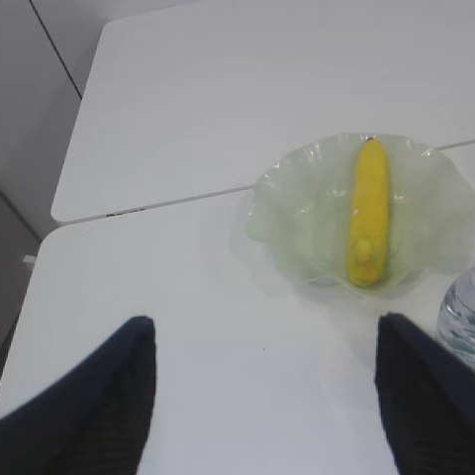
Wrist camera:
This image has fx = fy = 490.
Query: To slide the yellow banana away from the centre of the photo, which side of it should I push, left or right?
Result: left
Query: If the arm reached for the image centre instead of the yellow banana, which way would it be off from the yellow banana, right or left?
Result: left
